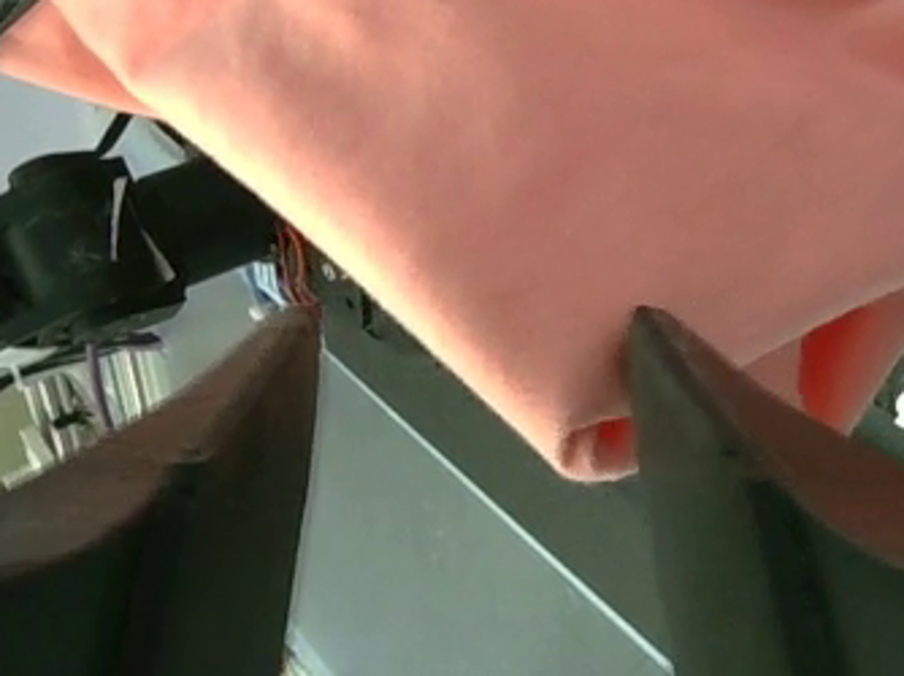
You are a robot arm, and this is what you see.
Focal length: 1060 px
Q1. how much left or right till im lined up with the cloth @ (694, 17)
Give it in cm.
A1. Around 4.2cm to the right.

Q2. How far forward is the cloth, measured from the fingertips along where the gripper points (cm)?
A2. 7.3cm.

